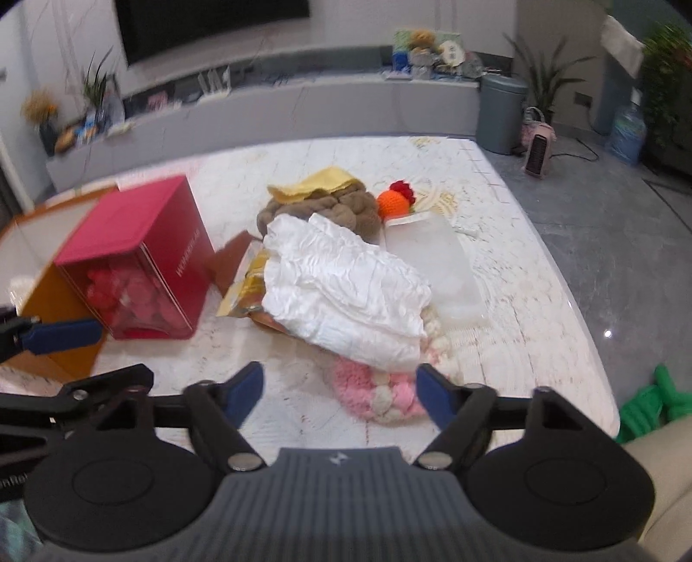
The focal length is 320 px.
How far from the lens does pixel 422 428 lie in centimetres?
21.9

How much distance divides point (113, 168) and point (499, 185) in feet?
7.794

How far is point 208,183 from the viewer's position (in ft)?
1.664

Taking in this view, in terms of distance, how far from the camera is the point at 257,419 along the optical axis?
23.4 centimetres

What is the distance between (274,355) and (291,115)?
1.656 metres

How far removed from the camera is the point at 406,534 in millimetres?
40

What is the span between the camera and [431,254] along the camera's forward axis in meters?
0.339

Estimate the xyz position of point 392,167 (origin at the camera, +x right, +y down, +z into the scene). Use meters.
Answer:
(0.080, -0.195, 0.482)

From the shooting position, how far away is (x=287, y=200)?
0.330 meters

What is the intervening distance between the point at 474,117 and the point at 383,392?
1.778m

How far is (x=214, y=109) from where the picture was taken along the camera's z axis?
1.520m

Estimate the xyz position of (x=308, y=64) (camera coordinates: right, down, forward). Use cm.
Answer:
(-19.6, -133.1, 155.3)

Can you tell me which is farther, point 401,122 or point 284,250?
point 401,122

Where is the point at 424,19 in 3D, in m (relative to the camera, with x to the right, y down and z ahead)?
(0.459, -1.516, 1.282)

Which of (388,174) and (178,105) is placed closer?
(388,174)

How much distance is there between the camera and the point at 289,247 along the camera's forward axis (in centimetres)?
23.2

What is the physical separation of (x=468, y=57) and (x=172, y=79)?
1.818m

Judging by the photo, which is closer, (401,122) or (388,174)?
(388,174)

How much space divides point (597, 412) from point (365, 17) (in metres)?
1.956

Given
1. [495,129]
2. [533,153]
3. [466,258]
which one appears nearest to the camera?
[466,258]

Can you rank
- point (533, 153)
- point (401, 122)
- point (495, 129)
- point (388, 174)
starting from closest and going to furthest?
point (388, 174), point (533, 153), point (495, 129), point (401, 122)

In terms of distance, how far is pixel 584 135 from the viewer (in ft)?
5.290

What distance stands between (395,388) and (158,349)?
0.752ft
